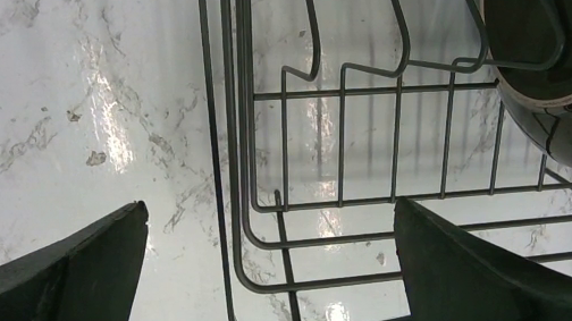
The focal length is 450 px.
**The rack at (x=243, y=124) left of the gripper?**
yes

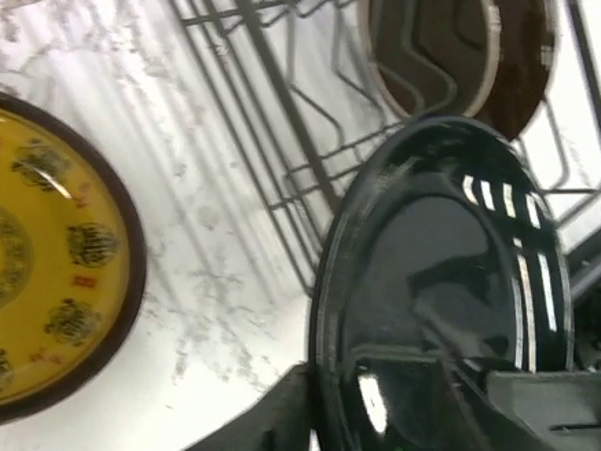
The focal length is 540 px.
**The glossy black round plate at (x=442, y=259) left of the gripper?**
no

